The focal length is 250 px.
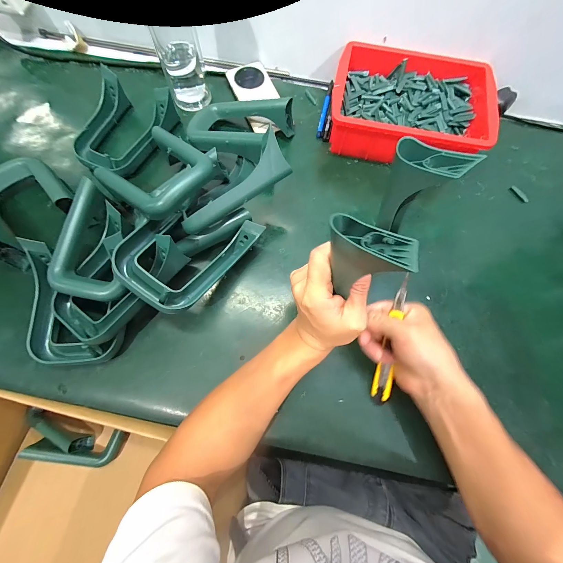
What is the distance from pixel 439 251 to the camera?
385 millimetres

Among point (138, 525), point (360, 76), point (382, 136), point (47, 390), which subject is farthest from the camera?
point (360, 76)

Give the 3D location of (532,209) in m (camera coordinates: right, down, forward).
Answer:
(0.421, -0.120, 0.415)

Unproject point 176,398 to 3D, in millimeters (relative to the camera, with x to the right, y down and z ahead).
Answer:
(-136, 151, 319)

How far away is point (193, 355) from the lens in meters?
0.333

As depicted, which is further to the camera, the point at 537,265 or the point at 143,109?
the point at 143,109

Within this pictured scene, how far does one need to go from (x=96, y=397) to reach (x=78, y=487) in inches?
13.63

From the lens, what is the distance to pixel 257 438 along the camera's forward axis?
0.870 feet

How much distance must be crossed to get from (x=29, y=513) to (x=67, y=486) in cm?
7.3

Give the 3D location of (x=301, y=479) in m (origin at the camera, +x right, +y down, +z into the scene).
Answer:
(0.028, 0.280, 0.350)

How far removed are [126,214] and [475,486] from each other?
1.765 feet

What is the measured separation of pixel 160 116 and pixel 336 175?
0.315 m

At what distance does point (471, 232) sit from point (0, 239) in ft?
2.242

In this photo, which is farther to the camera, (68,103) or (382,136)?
(68,103)

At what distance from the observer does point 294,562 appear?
0.216 m

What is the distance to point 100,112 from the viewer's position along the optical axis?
1.380ft

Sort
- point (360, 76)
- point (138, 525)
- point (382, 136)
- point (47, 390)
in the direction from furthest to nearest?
point (360, 76)
point (382, 136)
point (47, 390)
point (138, 525)

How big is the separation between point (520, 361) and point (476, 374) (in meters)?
0.066

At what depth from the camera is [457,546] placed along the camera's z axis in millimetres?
324

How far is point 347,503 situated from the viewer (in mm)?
315

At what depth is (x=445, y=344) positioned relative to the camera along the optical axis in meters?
0.254

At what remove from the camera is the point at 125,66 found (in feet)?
1.598

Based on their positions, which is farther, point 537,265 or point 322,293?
point 537,265
